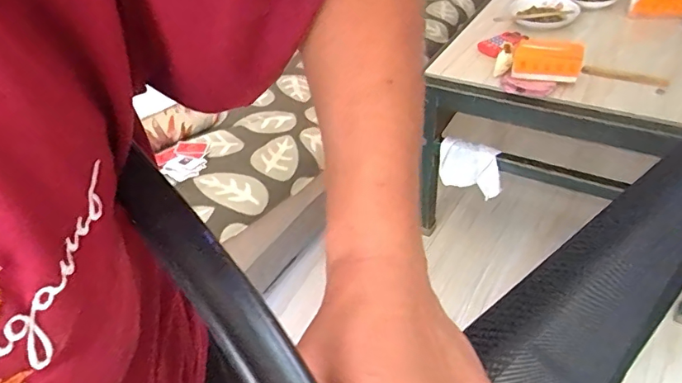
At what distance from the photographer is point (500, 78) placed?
113.9 centimetres

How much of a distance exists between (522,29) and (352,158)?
1329 mm

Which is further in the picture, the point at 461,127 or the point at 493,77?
the point at 461,127

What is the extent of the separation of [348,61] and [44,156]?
0.465 ft

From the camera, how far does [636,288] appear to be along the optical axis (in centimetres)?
69.4

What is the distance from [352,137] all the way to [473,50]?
47.30 inches

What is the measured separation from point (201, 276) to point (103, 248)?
38 millimetres

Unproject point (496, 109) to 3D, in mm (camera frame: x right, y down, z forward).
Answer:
(373, -197, 1157)

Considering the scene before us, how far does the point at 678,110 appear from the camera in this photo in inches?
39.10

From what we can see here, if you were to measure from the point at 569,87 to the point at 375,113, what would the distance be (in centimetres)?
102.4

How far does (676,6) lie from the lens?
1.251 m

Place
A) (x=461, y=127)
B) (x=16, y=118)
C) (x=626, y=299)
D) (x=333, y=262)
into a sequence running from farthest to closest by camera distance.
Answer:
(x=461, y=127), (x=626, y=299), (x=333, y=262), (x=16, y=118)

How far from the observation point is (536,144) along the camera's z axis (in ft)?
5.226

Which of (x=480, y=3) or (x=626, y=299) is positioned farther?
(x=480, y=3)

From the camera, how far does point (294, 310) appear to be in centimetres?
147.4

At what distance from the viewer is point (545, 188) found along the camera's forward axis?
202.6 centimetres

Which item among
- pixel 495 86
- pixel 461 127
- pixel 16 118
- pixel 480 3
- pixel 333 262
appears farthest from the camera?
pixel 480 3

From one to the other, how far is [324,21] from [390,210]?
0.100 m

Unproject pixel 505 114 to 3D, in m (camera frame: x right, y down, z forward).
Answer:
(0.387, -0.181, 1.134)

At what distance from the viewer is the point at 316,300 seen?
4.826ft

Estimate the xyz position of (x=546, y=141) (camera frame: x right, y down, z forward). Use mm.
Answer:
(670, -163, 1574)

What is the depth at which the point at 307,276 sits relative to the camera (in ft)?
4.841
